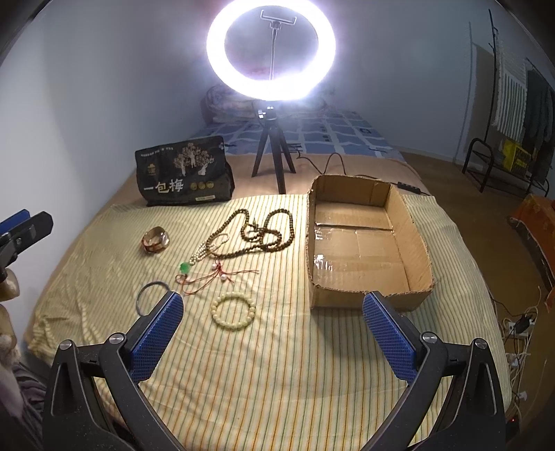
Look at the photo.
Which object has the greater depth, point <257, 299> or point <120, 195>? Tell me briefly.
Looks like point <120, 195>.
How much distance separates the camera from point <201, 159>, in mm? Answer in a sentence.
Point <201, 159> sits about 423mm away.
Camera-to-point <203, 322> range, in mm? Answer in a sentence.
It's 258mm away.
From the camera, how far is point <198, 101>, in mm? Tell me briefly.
Looks like 1035mm.
